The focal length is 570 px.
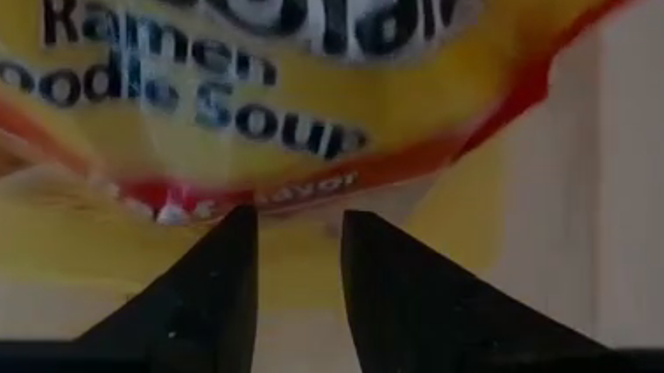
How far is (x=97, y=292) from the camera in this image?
0.17 metres

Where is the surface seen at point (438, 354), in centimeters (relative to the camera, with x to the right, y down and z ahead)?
(1.2, 1.9, 6.9)

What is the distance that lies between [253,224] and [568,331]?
50 mm

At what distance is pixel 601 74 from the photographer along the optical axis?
0.630 ft

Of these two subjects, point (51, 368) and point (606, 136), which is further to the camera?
point (606, 136)

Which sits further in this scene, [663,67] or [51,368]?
[663,67]

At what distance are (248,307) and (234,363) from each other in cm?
1.3

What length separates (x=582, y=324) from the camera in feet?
0.62

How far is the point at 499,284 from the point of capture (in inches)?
7.28

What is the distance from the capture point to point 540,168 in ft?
0.62

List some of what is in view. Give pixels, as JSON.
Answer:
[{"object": "glossy red-and-yellow packet", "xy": [216, 11]}]

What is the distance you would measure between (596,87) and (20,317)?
194 millimetres

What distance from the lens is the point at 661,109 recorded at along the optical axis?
0.19m

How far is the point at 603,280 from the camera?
18.9cm

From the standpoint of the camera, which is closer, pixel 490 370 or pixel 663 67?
pixel 490 370

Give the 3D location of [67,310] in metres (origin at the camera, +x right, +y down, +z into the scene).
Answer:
(-0.080, 0.038, 0.166)

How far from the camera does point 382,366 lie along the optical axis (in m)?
0.09
